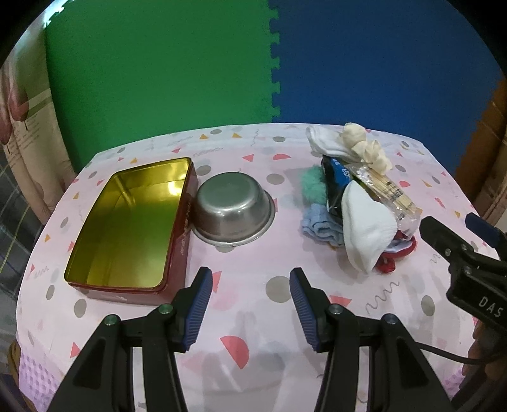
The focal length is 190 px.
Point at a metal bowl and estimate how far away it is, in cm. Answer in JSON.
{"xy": [233, 210], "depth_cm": 24.4}
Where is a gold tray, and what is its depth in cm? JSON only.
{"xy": [125, 248], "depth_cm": 25.4}
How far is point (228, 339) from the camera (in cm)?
17.1
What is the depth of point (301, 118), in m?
0.503
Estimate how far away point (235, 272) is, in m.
0.226
